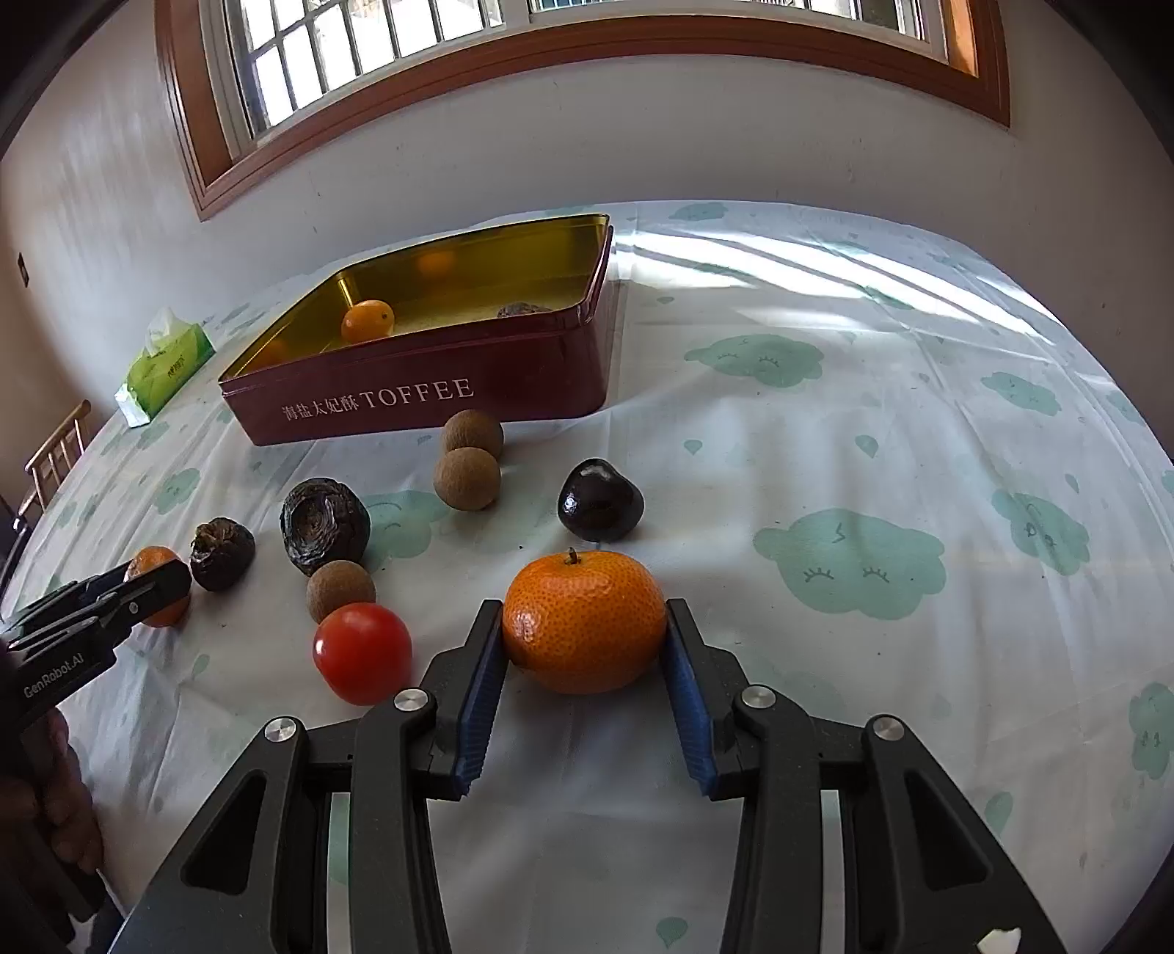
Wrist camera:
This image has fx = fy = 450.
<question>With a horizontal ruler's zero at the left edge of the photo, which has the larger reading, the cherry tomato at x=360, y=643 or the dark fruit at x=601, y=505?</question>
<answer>The dark fruit.</answer>
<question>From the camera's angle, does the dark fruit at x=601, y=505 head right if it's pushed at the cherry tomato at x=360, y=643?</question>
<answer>No.</answer>
